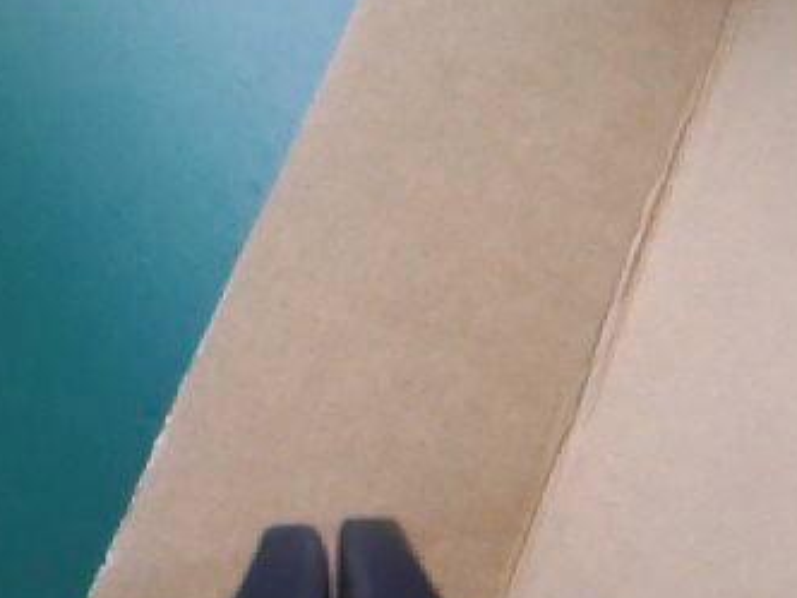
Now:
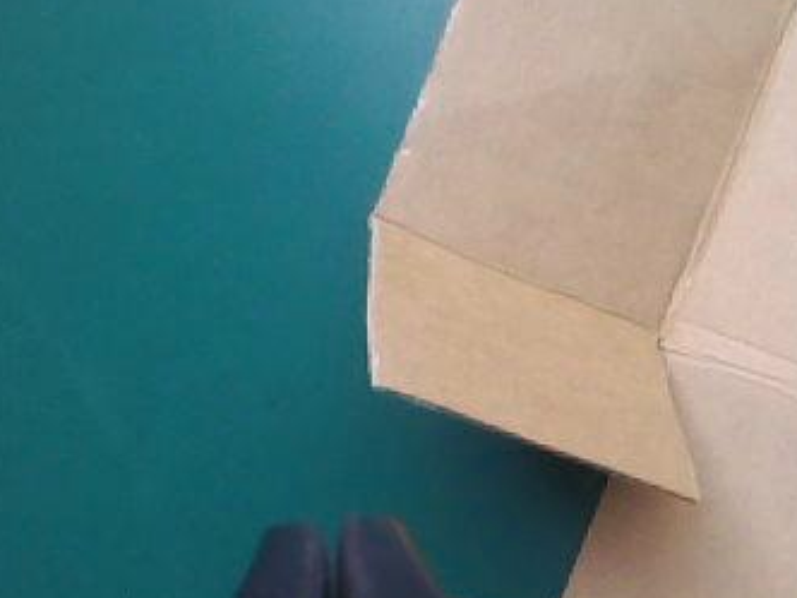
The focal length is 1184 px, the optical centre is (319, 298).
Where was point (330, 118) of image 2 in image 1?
[35, 553]
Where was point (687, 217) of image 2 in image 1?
out of view
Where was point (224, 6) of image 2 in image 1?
out of view
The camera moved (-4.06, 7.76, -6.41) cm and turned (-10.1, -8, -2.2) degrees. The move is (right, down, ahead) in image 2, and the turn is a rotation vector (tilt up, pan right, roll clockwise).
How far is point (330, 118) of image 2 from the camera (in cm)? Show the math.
In image 1: (35, 553)
Lens distortion: small
Without the rotation = (35, 553) rotated by (10.1, 8, 2.2) degrees = (204, 329)
Disparity in y = 329 − 118 = 211 px
Pixels from centre = 329 − 298 = 31 px
Depth = (focal length × move down − pixels from centre × move ahead) / disparity = (1184 × 7.76 − 31 × (-6.41)) / 211 = (9187.84 − (-198.71)) / 211 = 9386.55 / 211 = 44.5 cm
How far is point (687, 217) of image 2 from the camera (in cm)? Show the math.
In image 1: out of view, so can't triangulate
Estimated depth ≈ 37.2 cm
